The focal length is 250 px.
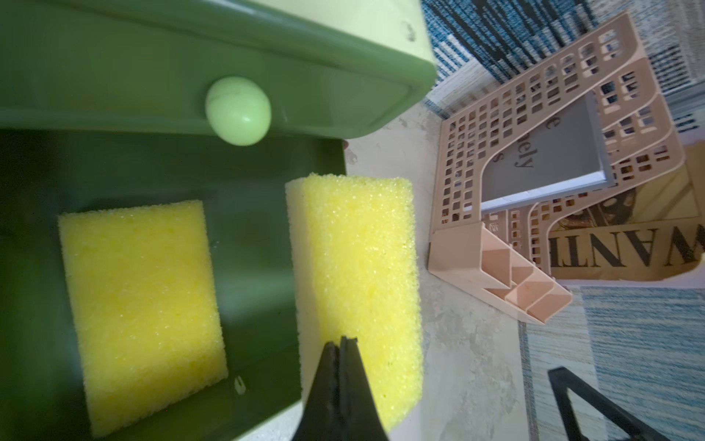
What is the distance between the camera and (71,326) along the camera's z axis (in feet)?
0.423

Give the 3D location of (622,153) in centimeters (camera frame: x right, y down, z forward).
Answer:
(46.8, -9.4, 40.9)

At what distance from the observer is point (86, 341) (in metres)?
0.126

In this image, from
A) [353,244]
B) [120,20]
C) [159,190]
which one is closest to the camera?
[120,20]

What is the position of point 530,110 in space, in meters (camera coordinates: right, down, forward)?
(0.298, -0.153, 0.386)

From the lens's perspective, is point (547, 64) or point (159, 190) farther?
point (547, 64)

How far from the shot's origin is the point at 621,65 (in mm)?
304

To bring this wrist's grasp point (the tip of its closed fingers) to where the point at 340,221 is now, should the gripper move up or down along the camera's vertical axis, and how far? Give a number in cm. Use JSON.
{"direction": "up", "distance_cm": 4.8}

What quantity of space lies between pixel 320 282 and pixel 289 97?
73 mm

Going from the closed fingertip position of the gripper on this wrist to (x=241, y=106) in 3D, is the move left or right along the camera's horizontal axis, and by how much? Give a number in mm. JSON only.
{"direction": "left", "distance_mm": 36}

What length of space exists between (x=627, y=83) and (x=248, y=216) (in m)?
0.558

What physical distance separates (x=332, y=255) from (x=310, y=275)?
0.012 meters

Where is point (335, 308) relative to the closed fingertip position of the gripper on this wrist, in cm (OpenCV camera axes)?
(-0.2, -1.5, 0.3)

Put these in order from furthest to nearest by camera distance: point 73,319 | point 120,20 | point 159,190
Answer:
1. point 159,190
2. point 73,319
3. point 120,20

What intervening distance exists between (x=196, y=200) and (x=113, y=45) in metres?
0.118

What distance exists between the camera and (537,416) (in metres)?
0.519

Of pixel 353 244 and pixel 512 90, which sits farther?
pixel 512 90

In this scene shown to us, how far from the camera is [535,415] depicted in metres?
0.515

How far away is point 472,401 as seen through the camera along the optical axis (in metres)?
0.415

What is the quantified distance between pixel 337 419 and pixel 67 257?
0.505ft

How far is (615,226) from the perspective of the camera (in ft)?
1.477

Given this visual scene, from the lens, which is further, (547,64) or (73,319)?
(547,64)

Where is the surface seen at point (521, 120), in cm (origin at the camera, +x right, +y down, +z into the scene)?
(29.4, -14.3, 40.0)

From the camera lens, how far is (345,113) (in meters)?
0.127

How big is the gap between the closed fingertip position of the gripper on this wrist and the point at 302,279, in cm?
3.1

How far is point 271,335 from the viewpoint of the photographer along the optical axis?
194 mm

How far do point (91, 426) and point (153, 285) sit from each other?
6.9cm
